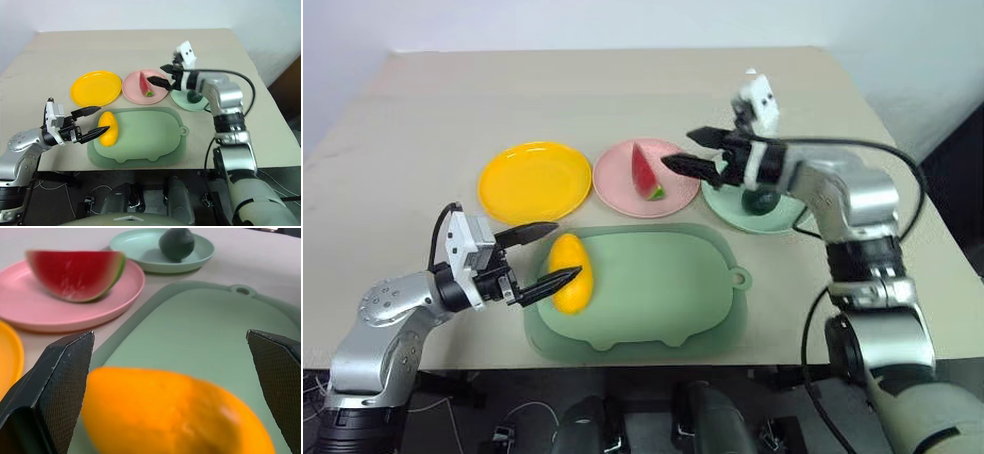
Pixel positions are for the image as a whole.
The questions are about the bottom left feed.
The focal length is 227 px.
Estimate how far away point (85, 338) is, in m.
0.09
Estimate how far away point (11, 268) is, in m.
0.33
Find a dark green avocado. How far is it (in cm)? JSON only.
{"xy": [176, 243], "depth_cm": 37.8}
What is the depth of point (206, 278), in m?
0.36
